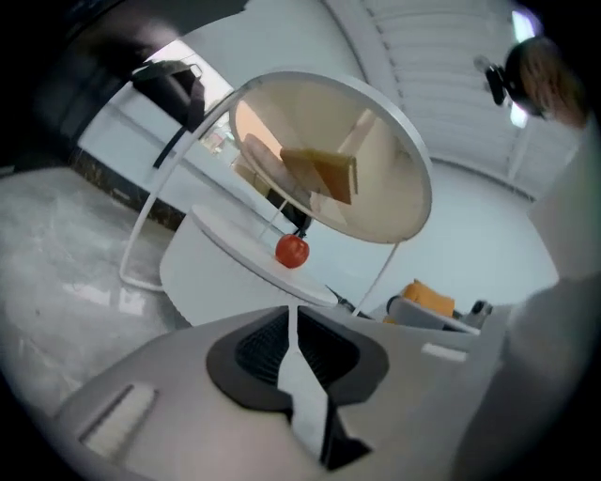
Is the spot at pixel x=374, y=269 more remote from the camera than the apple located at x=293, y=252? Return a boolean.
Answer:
true
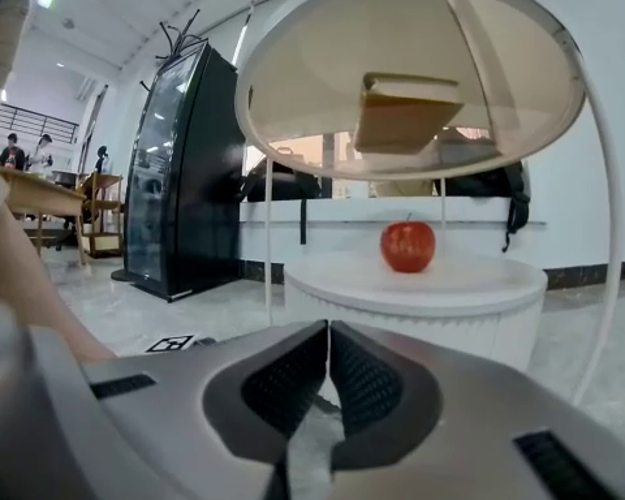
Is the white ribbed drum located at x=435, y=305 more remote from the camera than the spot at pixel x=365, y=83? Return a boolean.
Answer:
false
